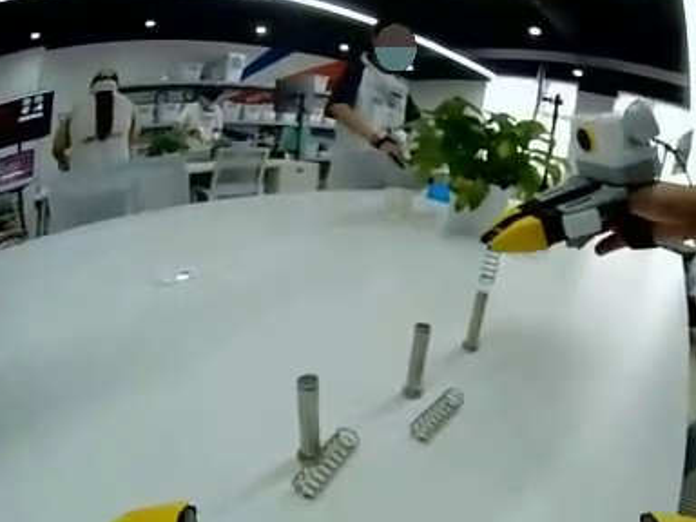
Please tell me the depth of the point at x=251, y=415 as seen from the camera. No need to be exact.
24 centimeters

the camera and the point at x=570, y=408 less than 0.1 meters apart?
no

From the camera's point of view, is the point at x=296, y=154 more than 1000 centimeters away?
no

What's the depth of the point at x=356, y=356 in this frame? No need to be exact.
32 centimeters

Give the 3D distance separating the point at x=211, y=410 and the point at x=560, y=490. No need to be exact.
24 centimeters

